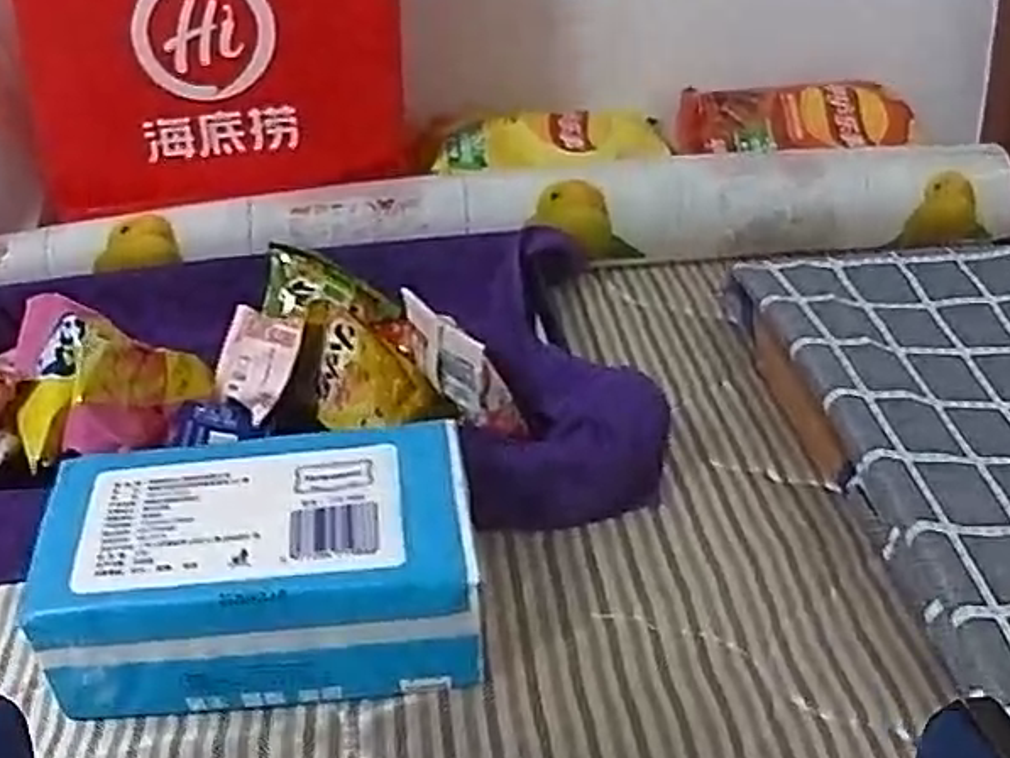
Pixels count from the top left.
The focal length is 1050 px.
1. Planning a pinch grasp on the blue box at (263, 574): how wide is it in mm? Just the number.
96
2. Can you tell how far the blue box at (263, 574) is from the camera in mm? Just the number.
330
